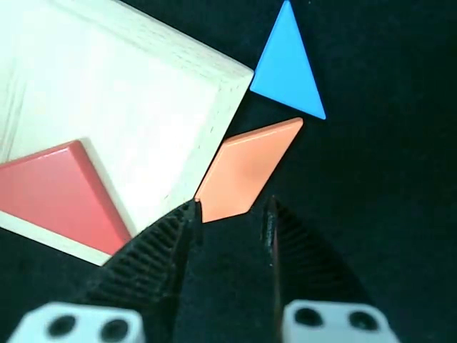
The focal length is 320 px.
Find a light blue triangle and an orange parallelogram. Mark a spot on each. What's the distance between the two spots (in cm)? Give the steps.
Light blue triangle: at (289, 71), depth: about 12.6 cm
Orange parallelogram: at (246, 168), depth: about 14.6 cm
Difference across the image: about 4.1 cm
Depth difference = 14.6 - 12.6 = 2.0 cm
Straight-line distance = sqrt(difference across the image^2 + depth difference^2) = sqrt(4.1^2 + 2.0^2) = 4.6 cm
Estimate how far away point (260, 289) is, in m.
0.181
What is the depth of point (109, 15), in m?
0.126
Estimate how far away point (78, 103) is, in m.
0.141
